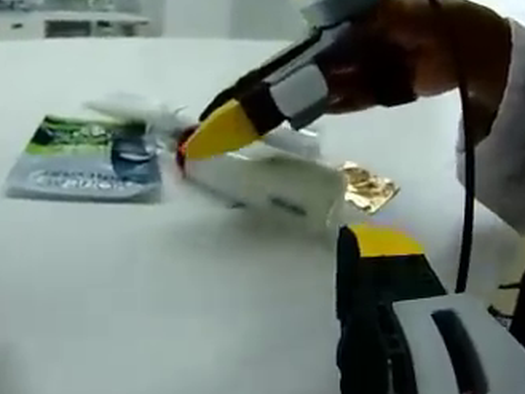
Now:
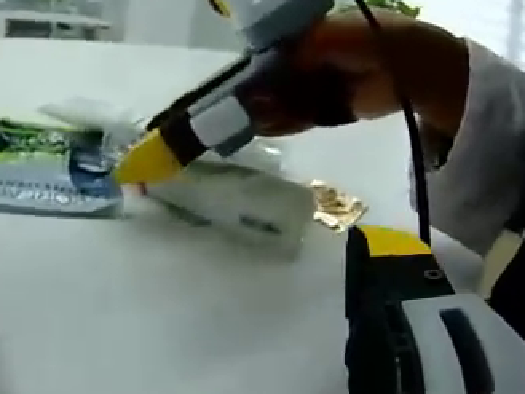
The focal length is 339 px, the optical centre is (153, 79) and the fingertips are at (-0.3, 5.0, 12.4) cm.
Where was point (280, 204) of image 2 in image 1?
[309, 187]
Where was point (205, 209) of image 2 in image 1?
[239, 192]
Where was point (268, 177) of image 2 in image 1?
[299, 161]
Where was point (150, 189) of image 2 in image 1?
[190, 172]
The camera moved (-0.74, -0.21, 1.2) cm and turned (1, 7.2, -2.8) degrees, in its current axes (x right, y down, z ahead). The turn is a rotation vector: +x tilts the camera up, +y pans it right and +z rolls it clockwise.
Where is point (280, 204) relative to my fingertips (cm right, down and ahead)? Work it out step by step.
Match in image 1: (309, 187)
Lens distortion: too large to triangulate
Depth ~ 18.6 cm
Right of the camera ~ 7.7 cm
Down from the camera ~ 7.6 cm
From the fingertips = (right, down, depth) - fingertips = (7.7, 7.6, 18.6) - (-0.3, 5.0, 12.4) = (8.0, 2.6, 6.2) cm
Would closing now pinch that exact spot? no
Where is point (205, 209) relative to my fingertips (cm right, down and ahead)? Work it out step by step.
Match in image 1: (239, 192)
Lens distortion: too large to triangulate
Depth ~ 21.3 cm
Right of the camera ~ 3.5 cm
Down from the camera ~ 8.7 cm
From the fingertips = (right, down, depth) - fingertips = (3.5, 8.7, 21.3) - (-0.3, 5.0, 12.4) = (3.8, 3.7, 8.9) cm
Would closing now pinch that exact spot? no
